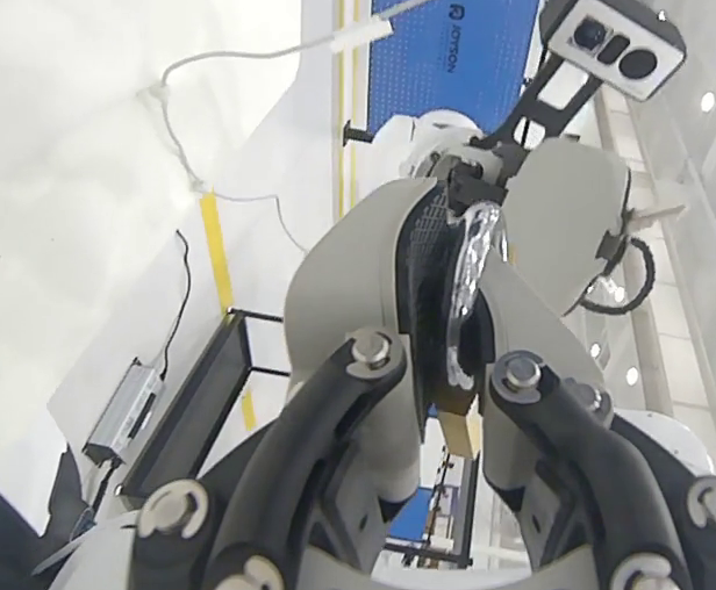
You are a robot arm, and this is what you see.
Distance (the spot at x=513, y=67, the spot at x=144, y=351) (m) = 2.35
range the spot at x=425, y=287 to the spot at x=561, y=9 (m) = 0.19
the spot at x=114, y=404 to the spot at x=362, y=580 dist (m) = 1.79
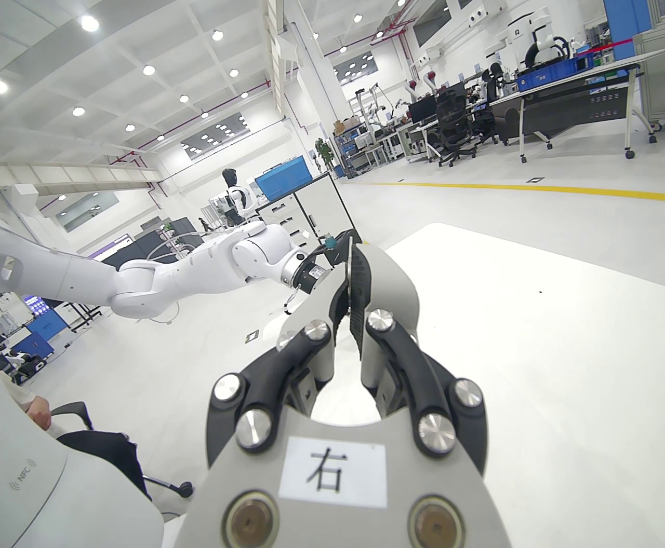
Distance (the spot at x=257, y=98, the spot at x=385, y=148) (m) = 3.39
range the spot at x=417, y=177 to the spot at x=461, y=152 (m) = 0.80
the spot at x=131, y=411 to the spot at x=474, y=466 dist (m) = 3.14
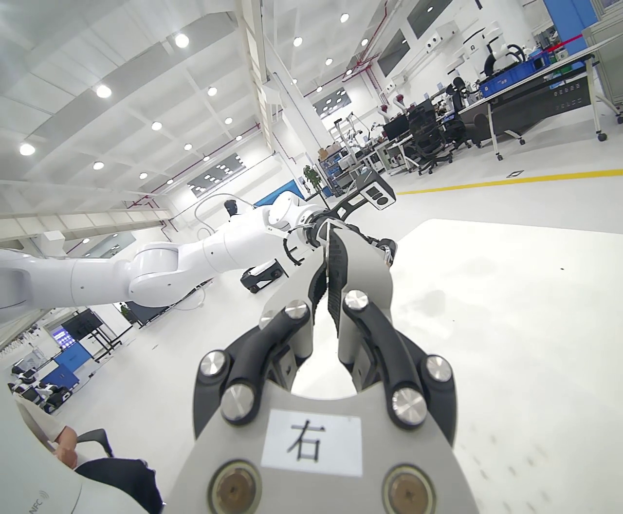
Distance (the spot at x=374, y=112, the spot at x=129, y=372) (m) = 8.13
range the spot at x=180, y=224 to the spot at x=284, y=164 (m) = 3.37
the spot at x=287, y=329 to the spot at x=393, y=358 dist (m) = 0.04
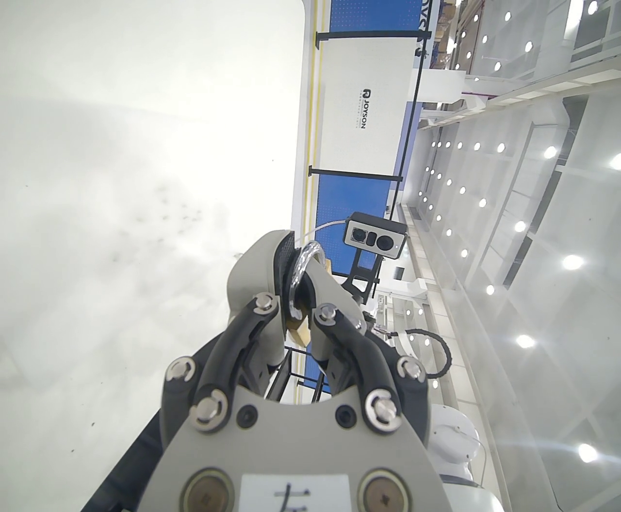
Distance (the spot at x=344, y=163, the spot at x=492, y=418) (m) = 5.43
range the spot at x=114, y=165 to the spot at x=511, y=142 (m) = 6.63
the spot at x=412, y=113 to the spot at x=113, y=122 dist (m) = 3.08
